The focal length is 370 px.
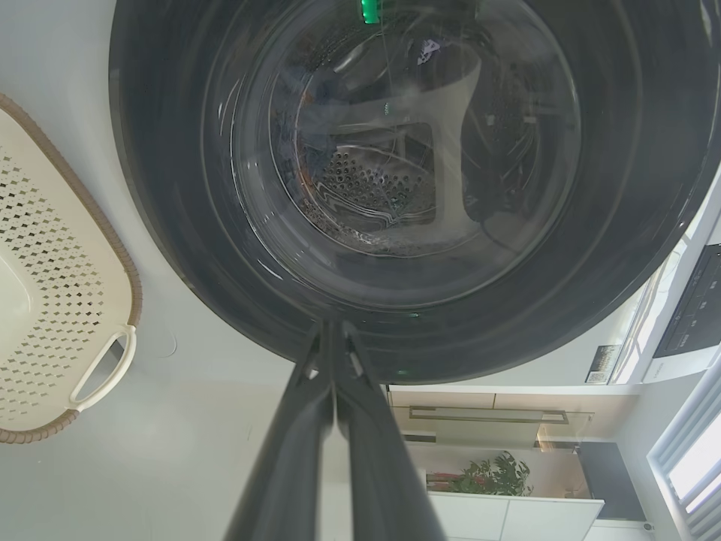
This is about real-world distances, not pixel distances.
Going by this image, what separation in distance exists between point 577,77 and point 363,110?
6.67 inches

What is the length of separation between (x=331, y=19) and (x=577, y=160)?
0.759 ft

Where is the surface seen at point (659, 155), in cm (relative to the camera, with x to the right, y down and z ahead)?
(22.1, -8.5, 28.6)

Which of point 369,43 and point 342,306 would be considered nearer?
point 369,43

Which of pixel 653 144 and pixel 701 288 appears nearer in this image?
pixel 653 144

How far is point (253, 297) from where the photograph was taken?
1.273 feet

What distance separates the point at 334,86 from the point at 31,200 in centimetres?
33.0

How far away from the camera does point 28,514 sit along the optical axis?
0.400 meters

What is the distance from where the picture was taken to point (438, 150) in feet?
1.166

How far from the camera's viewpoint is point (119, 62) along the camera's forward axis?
257 mm

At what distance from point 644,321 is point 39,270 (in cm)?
66.7

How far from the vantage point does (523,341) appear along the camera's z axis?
38.7 centimetres

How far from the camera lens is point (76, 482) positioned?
0.472m

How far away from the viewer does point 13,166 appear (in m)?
0.316

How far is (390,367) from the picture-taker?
1.368 feet

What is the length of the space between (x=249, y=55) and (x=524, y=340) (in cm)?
36.3

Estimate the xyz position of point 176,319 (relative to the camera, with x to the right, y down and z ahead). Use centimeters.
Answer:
(-24.2, 6.6, 47.1)

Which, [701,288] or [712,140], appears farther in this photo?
[701,288]

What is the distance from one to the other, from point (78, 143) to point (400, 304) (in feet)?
1.200

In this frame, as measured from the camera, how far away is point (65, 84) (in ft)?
0.971

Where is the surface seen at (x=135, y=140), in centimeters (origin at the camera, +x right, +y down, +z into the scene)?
(-19.0, -11.0, 29.5)
